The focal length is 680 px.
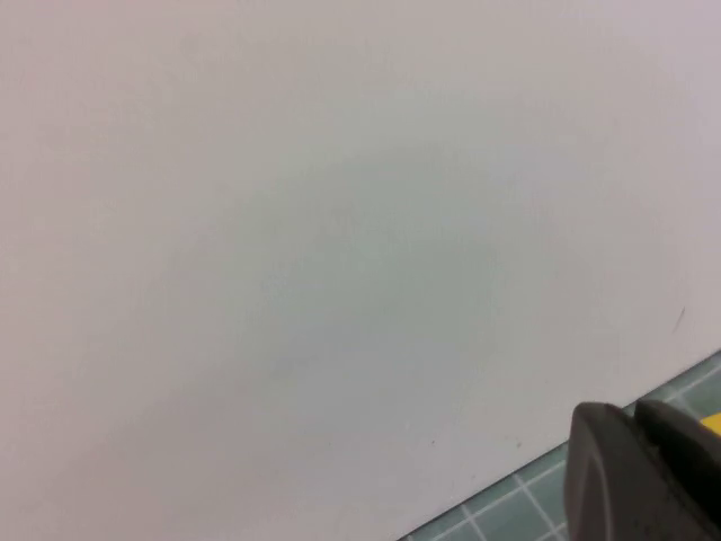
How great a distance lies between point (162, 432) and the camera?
37.1 centimetres

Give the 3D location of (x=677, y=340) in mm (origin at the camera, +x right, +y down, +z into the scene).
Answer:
(255, 51, 560)

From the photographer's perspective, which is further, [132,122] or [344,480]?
[344,480]

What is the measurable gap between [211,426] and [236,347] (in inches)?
2.15

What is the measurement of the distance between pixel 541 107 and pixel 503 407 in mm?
235

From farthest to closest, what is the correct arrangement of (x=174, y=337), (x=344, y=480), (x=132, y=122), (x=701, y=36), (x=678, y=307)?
(x=678, y=307) → (x=344, y=480) → (x=701, y=36) → (x=174, y=337) → (x=132, y=122)

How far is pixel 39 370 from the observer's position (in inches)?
12.68

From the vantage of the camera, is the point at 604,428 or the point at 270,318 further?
the point at 270,318

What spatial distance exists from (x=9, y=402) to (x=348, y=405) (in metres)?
0.19

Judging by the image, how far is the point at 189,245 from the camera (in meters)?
0.32

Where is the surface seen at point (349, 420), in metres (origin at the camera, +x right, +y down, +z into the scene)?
(-0.008, 0.091, 0.436)

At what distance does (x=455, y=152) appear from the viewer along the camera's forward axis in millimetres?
357

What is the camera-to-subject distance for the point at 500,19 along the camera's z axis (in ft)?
1.07

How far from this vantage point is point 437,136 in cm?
34.7

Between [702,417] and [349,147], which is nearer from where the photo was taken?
[349,147]

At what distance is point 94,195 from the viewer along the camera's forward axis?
291 mm

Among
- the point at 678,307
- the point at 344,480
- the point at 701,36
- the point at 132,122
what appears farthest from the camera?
the point at 678,307

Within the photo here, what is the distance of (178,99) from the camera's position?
0.933 feet

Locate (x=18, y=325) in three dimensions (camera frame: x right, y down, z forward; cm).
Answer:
(-15.4, 2.1, 30.8)

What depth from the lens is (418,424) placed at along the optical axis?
1.549 ft

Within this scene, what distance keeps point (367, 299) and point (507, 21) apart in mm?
159

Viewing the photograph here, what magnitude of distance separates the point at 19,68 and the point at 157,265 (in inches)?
4.05

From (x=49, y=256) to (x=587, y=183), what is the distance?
294 millimetres
